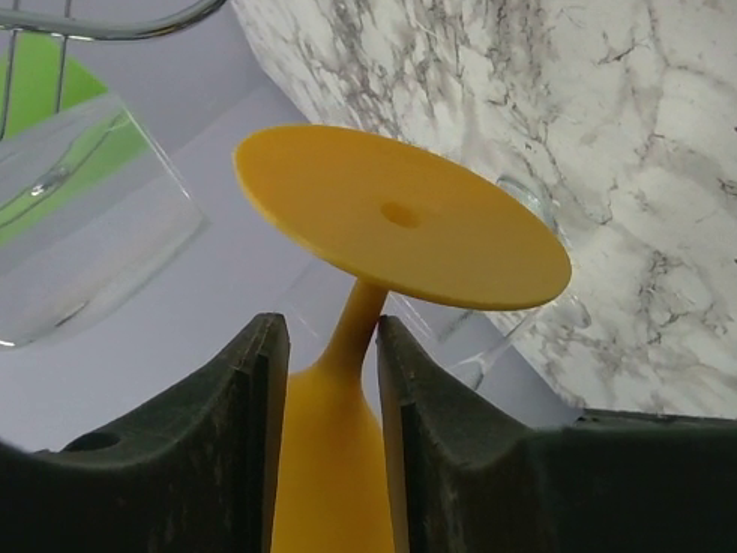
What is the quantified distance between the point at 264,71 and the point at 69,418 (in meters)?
0.645

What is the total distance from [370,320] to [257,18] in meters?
0.681

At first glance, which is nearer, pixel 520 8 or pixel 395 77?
pixel 520 8

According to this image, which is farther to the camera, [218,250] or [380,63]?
[218,250]

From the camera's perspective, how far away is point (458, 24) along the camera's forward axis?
1.039 ft

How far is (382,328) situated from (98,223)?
0.116m

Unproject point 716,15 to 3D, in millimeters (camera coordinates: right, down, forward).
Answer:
(108, -81, 180)

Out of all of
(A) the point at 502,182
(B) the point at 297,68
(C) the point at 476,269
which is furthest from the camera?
(B) the point at 297,68

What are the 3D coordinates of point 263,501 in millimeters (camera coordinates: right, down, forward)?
(-19, 41, 108)

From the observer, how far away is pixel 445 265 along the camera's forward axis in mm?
122

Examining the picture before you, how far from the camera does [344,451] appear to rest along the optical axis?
0.476ft

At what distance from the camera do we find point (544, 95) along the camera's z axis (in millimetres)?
297

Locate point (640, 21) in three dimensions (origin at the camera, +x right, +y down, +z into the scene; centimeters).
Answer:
(9.8, -9.1, 20.8)

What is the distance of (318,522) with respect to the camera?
0.140m

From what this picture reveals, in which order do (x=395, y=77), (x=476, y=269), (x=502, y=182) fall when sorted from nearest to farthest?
(x=476, y=269)
(x=502, y=182)
(x=395, y=77)

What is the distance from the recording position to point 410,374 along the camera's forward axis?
0.332ft

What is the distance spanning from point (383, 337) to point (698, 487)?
0.094 m

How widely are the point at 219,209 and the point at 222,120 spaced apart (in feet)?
0.536

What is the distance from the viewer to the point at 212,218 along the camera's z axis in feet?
3.183

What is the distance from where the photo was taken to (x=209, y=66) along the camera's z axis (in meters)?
0.893

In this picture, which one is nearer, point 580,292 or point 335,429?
point 335,429

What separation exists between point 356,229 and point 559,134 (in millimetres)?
226

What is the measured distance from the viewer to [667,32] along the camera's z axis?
201mm
